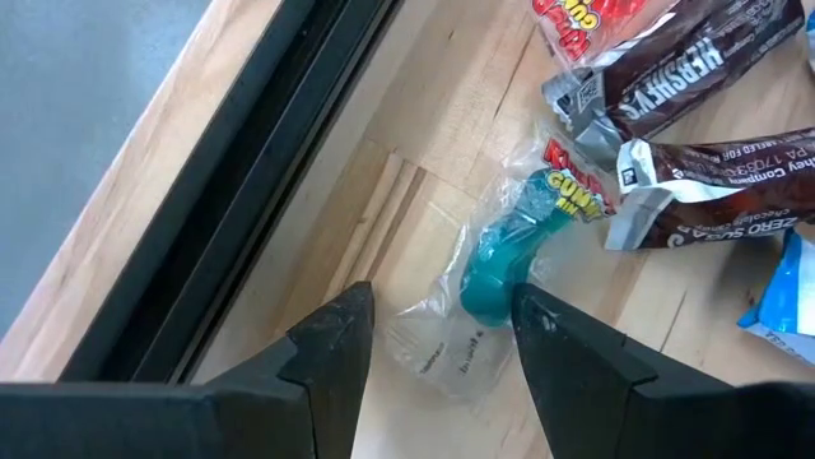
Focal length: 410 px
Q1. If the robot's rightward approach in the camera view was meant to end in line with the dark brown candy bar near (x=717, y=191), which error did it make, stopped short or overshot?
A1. Stopped short

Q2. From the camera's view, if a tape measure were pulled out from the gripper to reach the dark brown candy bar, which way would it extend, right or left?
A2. Right

